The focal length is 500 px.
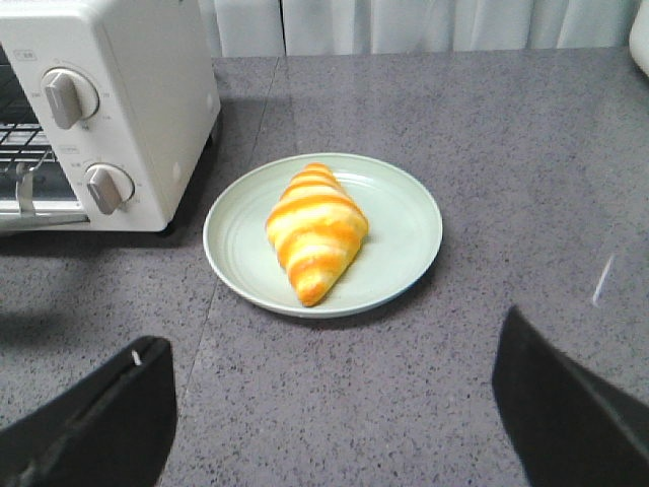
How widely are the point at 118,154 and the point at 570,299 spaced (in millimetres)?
349

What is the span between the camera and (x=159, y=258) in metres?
0.432

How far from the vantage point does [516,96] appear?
0.605 metres

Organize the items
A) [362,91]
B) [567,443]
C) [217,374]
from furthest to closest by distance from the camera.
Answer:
[362,91], [217,374], [567,443]

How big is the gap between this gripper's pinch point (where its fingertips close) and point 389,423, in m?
0.218

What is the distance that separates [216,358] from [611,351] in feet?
0.890

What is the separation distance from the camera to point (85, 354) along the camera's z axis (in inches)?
14.25

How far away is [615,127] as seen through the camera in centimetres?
54.5

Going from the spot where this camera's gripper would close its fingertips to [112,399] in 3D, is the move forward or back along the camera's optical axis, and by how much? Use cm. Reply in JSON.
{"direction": "back", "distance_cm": 2.9}

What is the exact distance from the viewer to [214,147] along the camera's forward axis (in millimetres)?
557

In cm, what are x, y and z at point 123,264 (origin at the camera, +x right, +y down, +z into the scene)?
(-16.9, 2.8, 42.8)

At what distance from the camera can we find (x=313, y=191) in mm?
405

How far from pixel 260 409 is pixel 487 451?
0.141 m

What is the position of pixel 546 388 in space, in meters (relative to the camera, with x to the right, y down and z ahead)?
(0.041, 0.028, 0.091)

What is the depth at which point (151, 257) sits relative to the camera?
433 mm

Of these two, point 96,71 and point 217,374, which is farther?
point 217,374

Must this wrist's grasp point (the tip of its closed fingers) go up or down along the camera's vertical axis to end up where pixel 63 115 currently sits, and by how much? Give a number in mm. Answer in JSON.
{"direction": "up", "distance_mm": 107}

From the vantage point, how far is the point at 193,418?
32.2 cm

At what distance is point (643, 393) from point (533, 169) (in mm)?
241

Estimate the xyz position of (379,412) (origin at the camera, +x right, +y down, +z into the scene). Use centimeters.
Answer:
(3.7, 11.4, 31.8)

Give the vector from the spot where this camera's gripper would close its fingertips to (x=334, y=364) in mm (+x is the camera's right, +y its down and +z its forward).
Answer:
(6, 60, 229)

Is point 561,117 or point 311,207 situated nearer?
point 311,207

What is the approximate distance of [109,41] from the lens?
31.6 cm

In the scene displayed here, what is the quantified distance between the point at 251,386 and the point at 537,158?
0.364 meters

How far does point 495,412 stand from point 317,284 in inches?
5.66

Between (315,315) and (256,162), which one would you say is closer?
(315,315)

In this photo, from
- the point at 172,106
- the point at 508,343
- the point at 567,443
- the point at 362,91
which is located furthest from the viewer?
the point at 362,91
